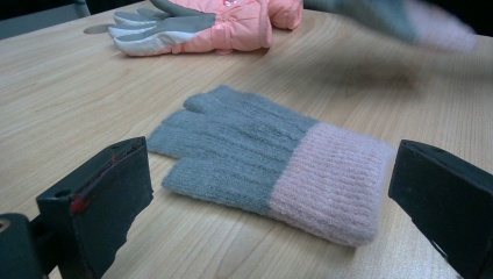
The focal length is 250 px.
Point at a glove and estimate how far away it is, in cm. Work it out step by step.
Location: (269, 163)
Endpoints: (159, 125), (381, 195)
Size in the image = sqrt((381 - 159)^2 + (195 - 125)^2) = 233 px
Physical size ≈ 15.5 cm
Depth = focal length * physical size / size in the image = 250 * 15.5 / 233 = 16.6 cm
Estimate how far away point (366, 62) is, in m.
0.285
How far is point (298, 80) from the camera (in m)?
0.255
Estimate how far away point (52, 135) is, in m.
0.200
